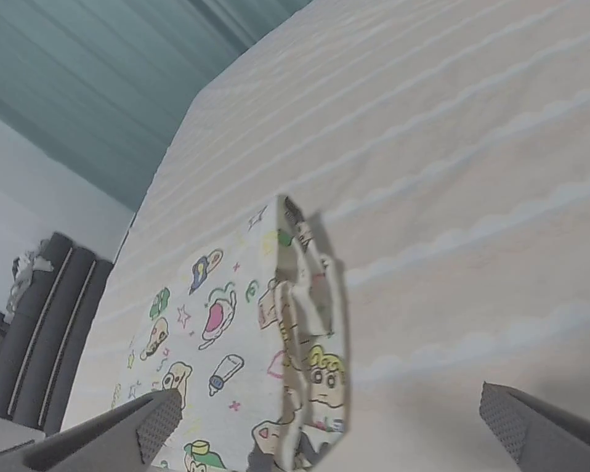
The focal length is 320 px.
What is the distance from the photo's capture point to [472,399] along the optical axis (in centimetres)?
14.7

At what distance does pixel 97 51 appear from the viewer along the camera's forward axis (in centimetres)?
146.2

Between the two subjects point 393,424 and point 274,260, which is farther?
point 274,260

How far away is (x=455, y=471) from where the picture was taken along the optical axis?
0.432 feet

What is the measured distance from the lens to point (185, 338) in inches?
11.63

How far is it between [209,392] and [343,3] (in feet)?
3.042

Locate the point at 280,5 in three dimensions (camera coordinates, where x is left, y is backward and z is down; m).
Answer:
(0.085, -1.299, -1.076)

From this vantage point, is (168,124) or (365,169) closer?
(365,169)

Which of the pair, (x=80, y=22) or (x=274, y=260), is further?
(x=80, y=22)

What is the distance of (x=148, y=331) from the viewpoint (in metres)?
0.352

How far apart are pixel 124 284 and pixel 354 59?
2.053 ft

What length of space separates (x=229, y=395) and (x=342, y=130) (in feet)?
1.032

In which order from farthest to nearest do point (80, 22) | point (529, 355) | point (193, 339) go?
point (80, 22) → point (193, 339) → point (529, 355)

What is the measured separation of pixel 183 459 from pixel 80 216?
2.287 meters

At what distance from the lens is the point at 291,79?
2.017ft

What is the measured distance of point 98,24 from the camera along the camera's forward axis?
1343mm

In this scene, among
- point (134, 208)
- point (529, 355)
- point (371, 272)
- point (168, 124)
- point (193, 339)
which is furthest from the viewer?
point (134, 208)

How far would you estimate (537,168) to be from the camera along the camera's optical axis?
0.187 metres

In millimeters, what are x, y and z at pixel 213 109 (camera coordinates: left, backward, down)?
(256, -940, -389)

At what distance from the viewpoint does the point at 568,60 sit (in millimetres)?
205

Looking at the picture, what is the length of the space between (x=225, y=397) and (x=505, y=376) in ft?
0.602

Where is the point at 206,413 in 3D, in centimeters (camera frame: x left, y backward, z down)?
(6.8, -21.5, 13.0)

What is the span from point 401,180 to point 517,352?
174mm
